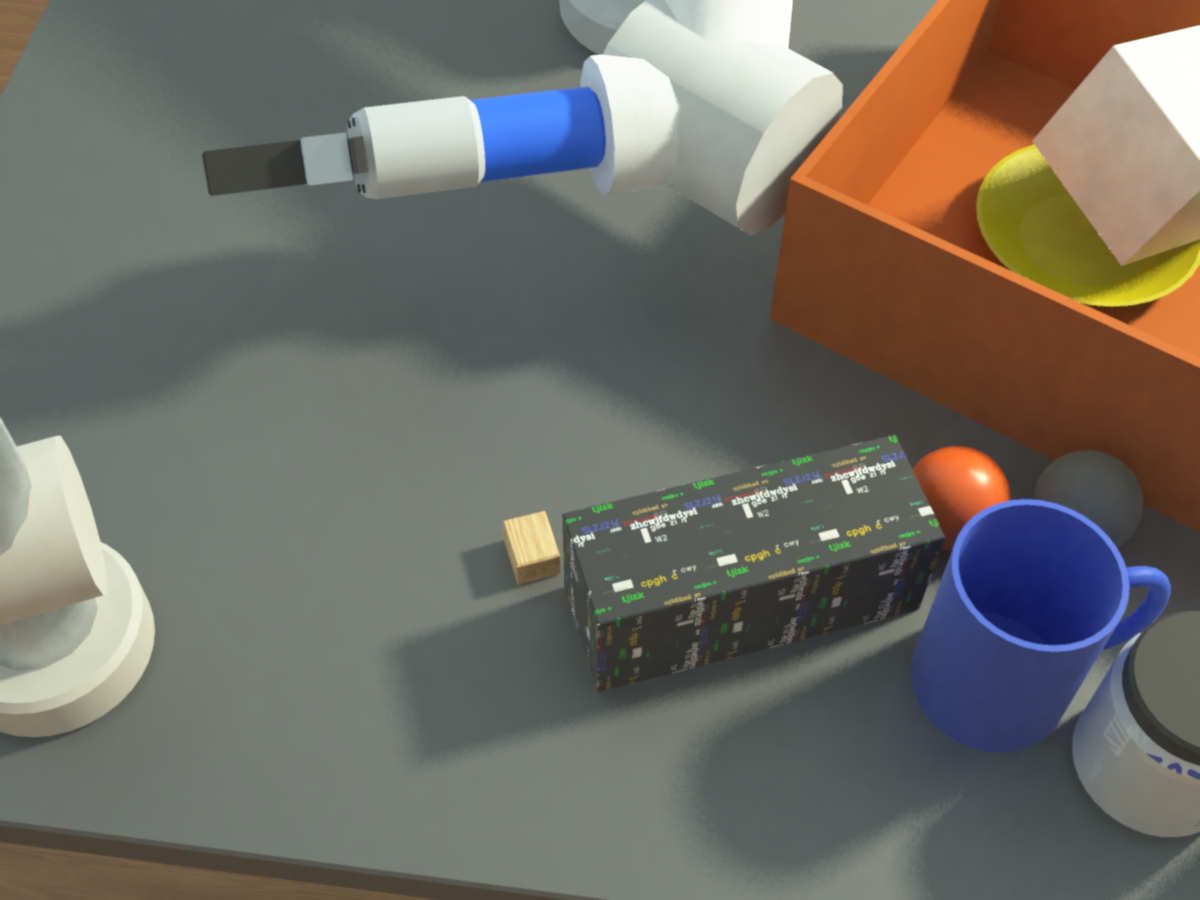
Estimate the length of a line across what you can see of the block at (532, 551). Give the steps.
True size ≈ 3.5 cm
Edges: (523, 516), (540, 578)
Size in pixels = √((540 - 523)² + (578 - 516)²) = 64 px
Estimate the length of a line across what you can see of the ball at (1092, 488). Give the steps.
True size ≈ 5.3 cm
Edges: (1050, 464), (1140, 516)
Size in pixels = √((1140 - 1050)² + (516 - 464)²) = 104 px
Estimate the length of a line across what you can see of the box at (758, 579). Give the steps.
True size ≈ 9.6 cm
Edges: (731, 473), (776, 645)
Size in pixels = √((776 - 731)² + (645 - 473)²) = 178 px
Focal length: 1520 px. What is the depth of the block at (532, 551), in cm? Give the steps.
Depth = focal length · true size / size in pixels = 1520 · 3.5 / 64 = 83.1 cm
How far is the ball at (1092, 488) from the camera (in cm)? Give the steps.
Depth = focal length · true size / size in pixels = 1520 · 5.3 / 104 = 77.5 cm
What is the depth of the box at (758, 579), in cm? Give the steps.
Depth = focal length · true size / size in pixels = 1520 · 9.6 / 178 = 82.0 cm
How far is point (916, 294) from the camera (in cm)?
84.4
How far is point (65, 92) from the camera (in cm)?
104.7
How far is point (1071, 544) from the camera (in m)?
0.739
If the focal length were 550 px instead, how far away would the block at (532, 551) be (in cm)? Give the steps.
Depth = focal length · true size / size in pixels = 550 · 3.5 / 64 = 30.1 cm
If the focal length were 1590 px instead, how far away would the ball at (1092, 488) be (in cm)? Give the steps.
Depth = focal length · true size / size in pixels = 1590 · 5.3 / 104 = 81.0 cm
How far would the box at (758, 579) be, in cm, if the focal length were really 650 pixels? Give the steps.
Depth = focal length · true size / size in pixels = 650 · 9.6 / 178 = 35.1 cm
